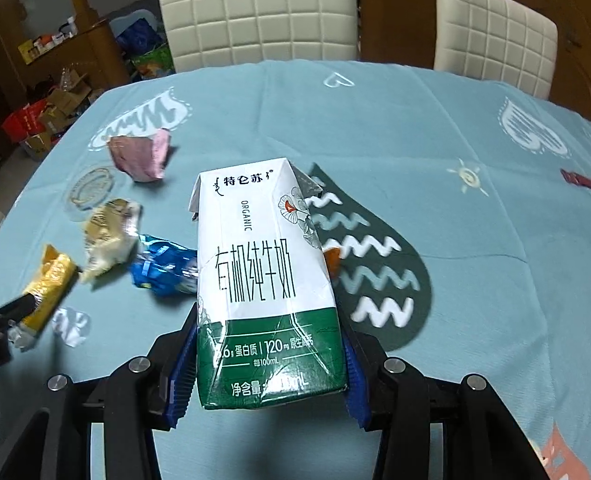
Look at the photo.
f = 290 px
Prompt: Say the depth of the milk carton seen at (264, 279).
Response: 3.8 inches.

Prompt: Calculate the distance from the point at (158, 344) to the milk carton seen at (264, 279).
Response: 1.7 inches.

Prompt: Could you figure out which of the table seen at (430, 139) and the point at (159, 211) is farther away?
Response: The table seen at (430, 139).

